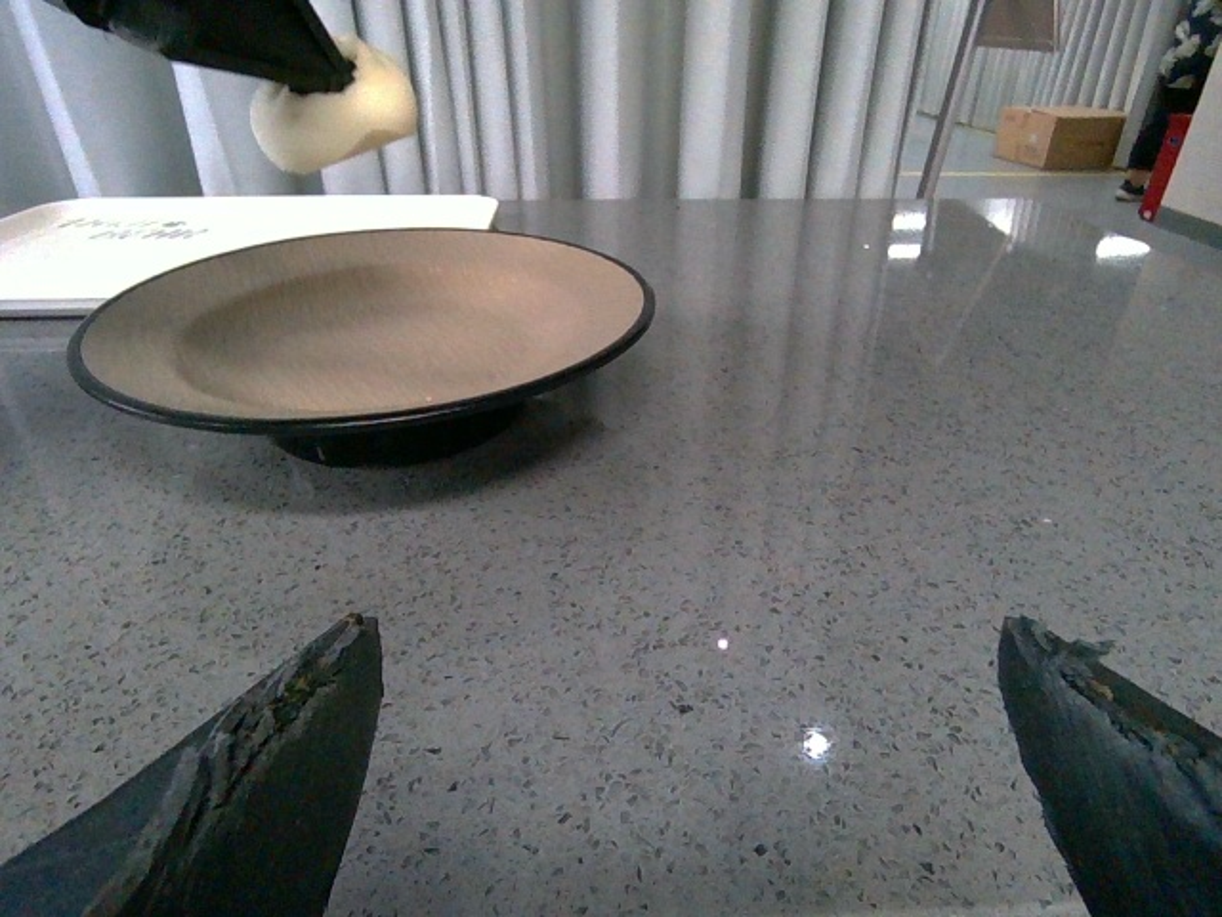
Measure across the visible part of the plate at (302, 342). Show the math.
Actual size: about 20.4 cm
Edges: (74, 376), (651, 312)
Apparent size = sqrt((651 - 74)^2 + (376 - 312)^2) = 581 px
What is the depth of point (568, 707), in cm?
18.9
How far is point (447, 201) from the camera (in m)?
0.670
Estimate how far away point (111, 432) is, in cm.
31.8
